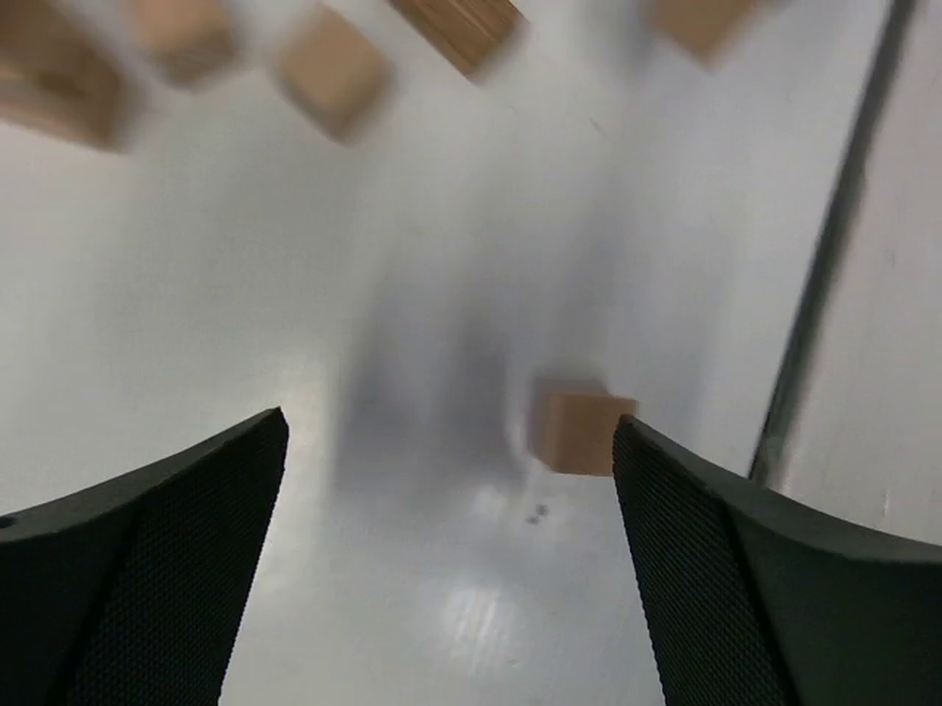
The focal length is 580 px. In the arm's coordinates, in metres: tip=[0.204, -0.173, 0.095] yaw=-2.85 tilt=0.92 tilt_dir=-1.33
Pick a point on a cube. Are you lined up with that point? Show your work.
Cube: pixel (331, 69)
Spot straight below the gripper: (440, 406)
Offset right in the image ≈ -0.044 m
Offset up in the image ≈ 0.128 m
Image right, in the arm's axes = (cos(yaw), sin(yaw)) = (cos(-2.85), sin(-2.85)) = (-0.958, -0.287)
Image up, in the arm's axes = (-sin(yaw), cos(yaw)) = (0.287, -0.958)
Move = offset right · image right + offset up · image up = -0.044 · (-0.958, -0.287) + 0.128 · (0.287, -0.958) = (0.079, -0.110) m
Goal = tip + move = (0.204, -0.173) + (0.079, -0.110) = (0.283, -0.283) m
Distance to move = √(0.079² + (-0.110)²) = 0.135 m
Lined up (within 0.02 m)? 0.135 ≥ 0.02, so no
